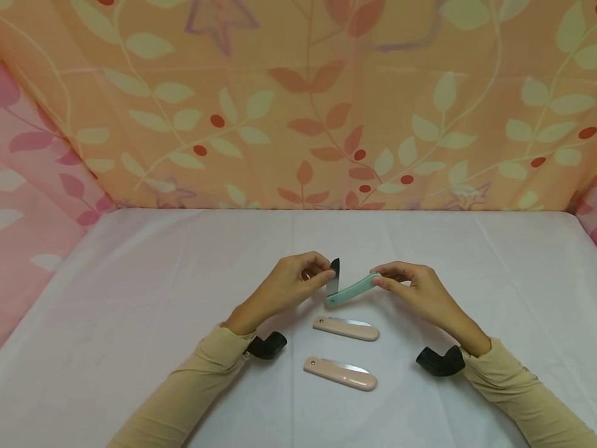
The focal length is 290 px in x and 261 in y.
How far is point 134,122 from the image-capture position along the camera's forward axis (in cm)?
51.5

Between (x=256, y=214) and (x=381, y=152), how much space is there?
0.975 ft

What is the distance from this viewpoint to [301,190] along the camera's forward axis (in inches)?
23.41

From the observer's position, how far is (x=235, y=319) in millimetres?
368

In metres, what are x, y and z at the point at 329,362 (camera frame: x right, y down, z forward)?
(0.044, 0.215, 0.404)

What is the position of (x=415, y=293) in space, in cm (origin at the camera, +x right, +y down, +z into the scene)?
(15.3, 10.1, 36.8)

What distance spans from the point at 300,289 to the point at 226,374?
0.443 feet

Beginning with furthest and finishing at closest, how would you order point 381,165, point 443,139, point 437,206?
point 437,206, point 381,165, point 443,139

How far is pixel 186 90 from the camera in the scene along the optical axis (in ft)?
1.519

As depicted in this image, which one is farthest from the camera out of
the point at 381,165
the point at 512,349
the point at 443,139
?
the point at 381,165

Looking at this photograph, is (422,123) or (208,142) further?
(208,142)

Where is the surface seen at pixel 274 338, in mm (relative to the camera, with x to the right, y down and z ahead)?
(-32, 174, 403)

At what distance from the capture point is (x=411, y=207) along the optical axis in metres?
0.614

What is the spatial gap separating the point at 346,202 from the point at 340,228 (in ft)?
0.216

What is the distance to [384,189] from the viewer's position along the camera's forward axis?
1.895 feet

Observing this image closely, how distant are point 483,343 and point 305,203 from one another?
41.8 centimetres

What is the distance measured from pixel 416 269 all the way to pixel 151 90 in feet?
1.609

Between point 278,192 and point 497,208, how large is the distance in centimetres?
47.5

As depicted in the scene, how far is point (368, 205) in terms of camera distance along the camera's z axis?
2.034ft

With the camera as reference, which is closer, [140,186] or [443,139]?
[443,139]

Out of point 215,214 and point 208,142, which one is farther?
point 215,214

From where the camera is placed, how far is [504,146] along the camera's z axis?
46.8cm

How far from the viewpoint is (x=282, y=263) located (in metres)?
0.404
